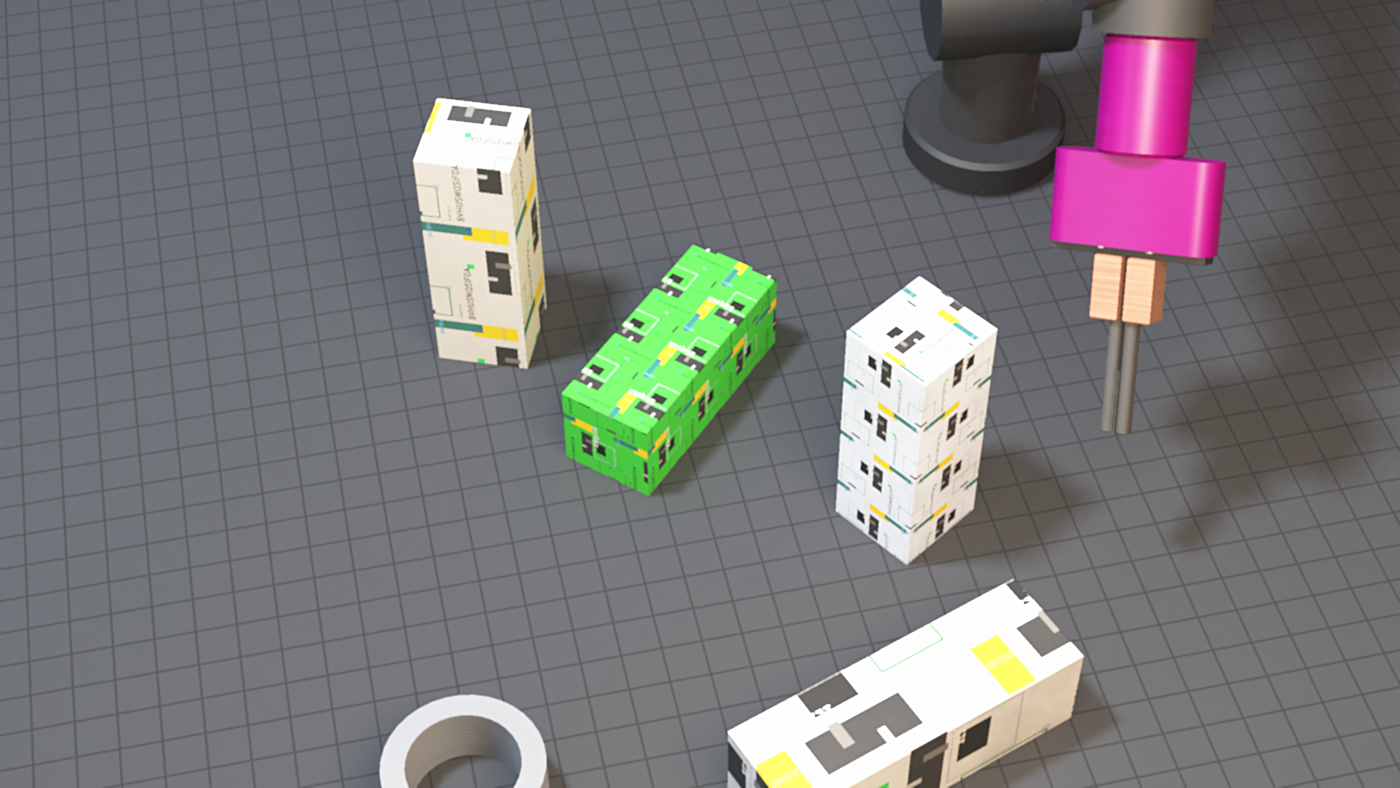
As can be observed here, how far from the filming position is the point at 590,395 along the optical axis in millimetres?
1665

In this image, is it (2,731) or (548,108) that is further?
(548,108)

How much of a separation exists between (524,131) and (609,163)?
280 mm

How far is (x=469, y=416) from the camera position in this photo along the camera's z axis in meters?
1.748

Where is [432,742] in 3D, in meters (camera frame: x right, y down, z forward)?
(-0.176, 0.230, 1.522)

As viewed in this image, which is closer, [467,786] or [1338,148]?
[467,786]

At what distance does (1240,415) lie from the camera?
1.744 metres

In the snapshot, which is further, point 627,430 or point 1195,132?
point 1195,132

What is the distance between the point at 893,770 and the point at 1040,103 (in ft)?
2.250

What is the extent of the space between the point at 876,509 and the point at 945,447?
8.2cm

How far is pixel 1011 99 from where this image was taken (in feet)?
6.109

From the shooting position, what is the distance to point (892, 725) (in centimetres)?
147.5

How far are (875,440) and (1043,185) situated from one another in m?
0.415

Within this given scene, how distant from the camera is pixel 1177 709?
61.79 inches

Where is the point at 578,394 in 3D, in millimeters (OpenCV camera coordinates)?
(-88, 0, 1665)

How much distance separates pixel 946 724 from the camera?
58.09 inches

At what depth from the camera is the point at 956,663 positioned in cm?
150.7
